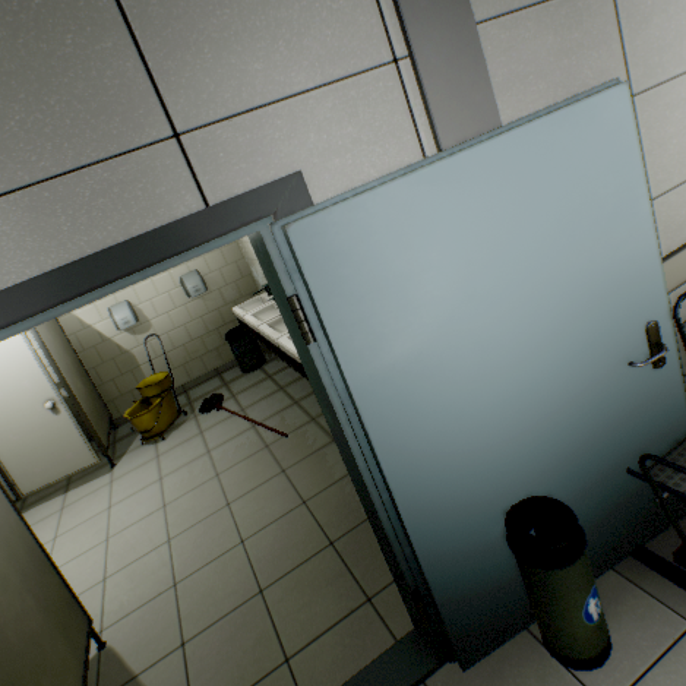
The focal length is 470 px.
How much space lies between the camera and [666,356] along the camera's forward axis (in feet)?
7.07

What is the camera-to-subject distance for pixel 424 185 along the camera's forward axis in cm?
156

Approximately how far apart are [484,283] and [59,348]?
4.98 meters

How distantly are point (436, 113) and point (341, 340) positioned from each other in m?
0.89

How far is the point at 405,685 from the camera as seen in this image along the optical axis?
2.20m

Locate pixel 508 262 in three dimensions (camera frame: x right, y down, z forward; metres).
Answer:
(0.61, -0.31, 1.75)

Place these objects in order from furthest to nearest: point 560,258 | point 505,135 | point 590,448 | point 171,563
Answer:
point 171,563 > point 590,448 > point 560,258 > point 505,135

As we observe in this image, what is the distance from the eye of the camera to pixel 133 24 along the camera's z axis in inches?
47.8

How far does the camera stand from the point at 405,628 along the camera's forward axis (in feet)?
8.07

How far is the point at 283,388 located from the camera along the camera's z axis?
5.45 m

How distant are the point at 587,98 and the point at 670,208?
37.6 inches

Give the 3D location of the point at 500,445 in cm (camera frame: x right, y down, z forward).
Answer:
(62, 39, 195)

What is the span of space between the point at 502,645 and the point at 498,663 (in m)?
0.08

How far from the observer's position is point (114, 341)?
234 inches

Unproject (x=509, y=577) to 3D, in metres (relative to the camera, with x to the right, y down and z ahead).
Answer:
(0.70, 0.97, 2.14)

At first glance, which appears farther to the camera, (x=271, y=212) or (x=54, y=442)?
(x=54, y=442)

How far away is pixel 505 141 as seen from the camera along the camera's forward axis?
1623mm

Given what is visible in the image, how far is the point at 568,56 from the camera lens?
1876 millimetres

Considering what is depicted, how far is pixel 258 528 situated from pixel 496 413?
7.33ft

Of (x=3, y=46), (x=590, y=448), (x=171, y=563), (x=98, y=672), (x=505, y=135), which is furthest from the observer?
(x=171, y=563)

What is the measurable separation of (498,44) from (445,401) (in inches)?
54.1

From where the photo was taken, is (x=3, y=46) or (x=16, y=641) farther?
(x=16, y=641)
